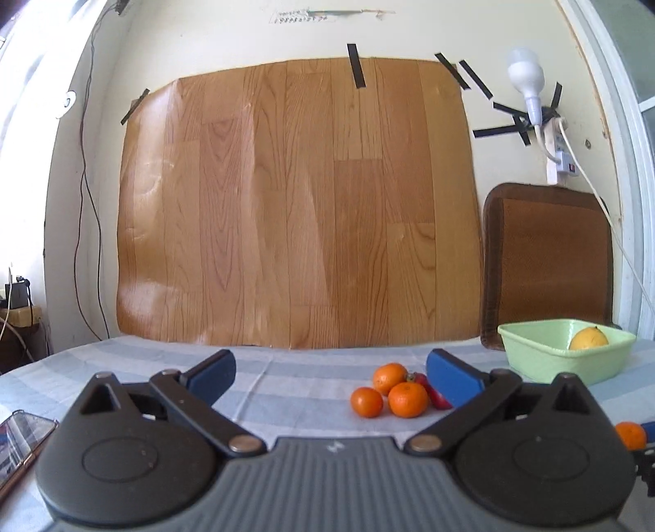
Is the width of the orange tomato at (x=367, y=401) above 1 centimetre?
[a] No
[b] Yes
[b] Yes
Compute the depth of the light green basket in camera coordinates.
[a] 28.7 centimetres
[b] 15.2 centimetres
[a] 28.7 centimetres
